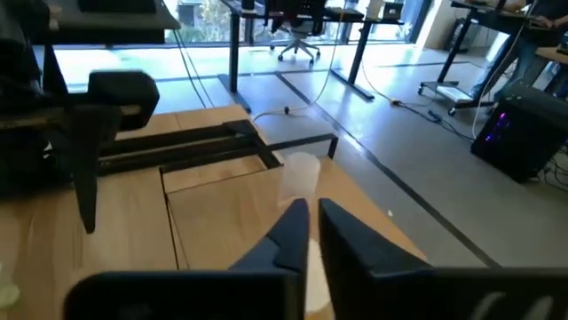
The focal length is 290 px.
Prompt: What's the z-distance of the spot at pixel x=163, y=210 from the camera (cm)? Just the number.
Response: 44.0

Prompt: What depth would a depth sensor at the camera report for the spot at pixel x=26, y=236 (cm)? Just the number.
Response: 37.3

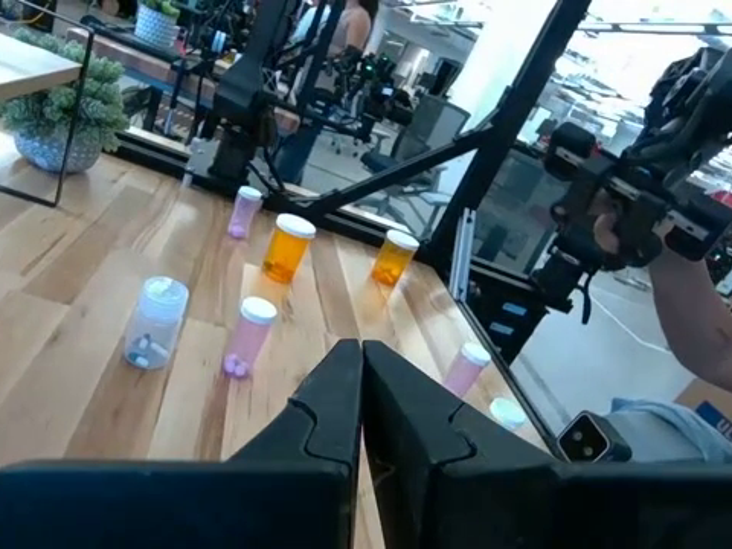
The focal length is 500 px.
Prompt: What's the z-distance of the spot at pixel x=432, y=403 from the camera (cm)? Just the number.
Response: 7.5

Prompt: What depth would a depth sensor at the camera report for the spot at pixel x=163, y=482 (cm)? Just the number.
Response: 3.3

